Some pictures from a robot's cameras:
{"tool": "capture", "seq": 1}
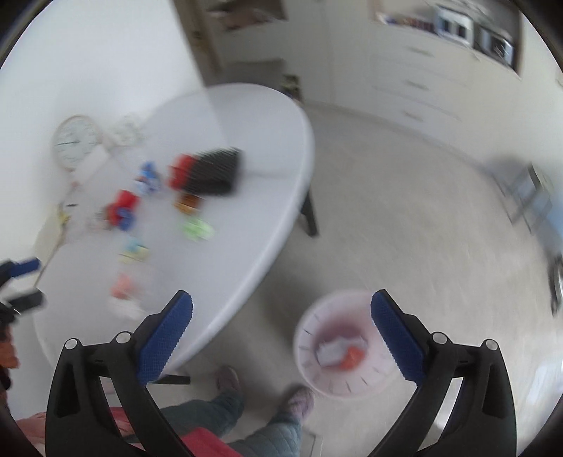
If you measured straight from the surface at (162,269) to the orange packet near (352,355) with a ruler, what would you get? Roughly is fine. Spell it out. Five hundred seventy-seven millimetres
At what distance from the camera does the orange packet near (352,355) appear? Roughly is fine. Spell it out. Five hundred sixty-three millimetres
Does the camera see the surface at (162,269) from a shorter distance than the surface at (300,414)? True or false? True
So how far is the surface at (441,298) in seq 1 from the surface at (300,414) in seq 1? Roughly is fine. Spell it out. Eight hundred sixty millimetres
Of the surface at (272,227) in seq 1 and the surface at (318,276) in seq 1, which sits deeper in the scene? The surface at (318,276) in seq 1
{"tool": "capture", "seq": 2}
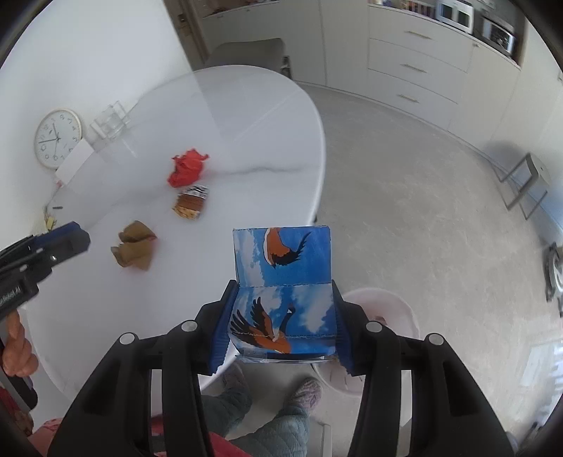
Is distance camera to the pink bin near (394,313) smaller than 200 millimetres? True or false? False
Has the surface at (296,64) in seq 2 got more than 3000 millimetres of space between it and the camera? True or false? False
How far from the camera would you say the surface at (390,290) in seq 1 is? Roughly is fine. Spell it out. Nine hundred thirty-two millimetres
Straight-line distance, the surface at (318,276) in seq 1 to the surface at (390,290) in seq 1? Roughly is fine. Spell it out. Three hundred seventy-two millimetres
